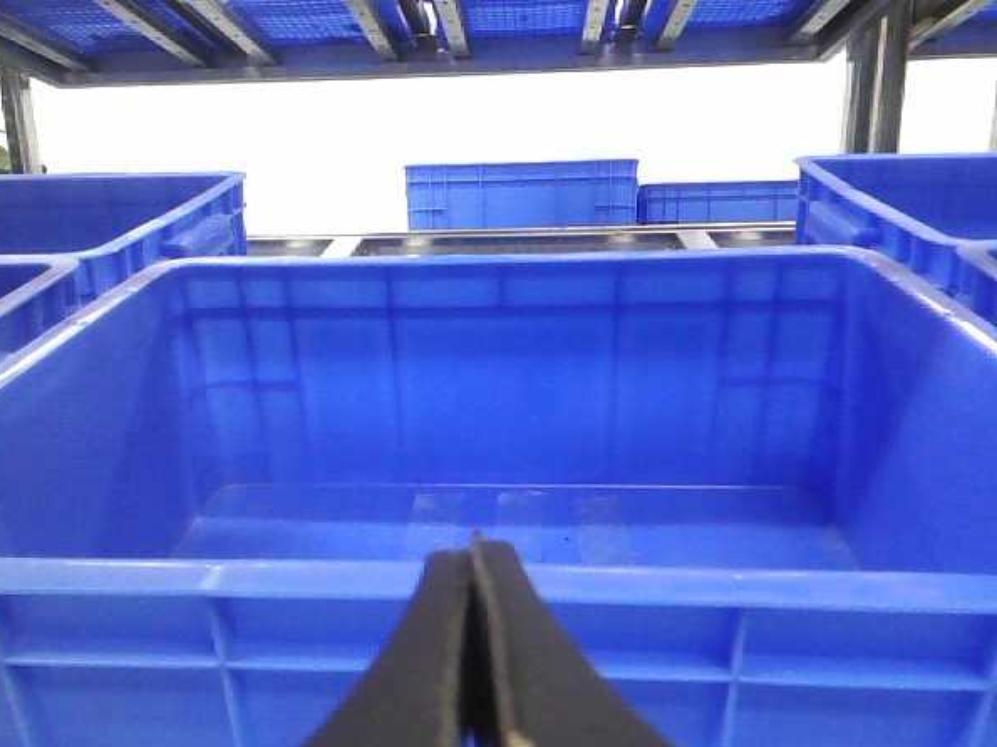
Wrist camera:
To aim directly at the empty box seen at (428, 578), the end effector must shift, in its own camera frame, up.
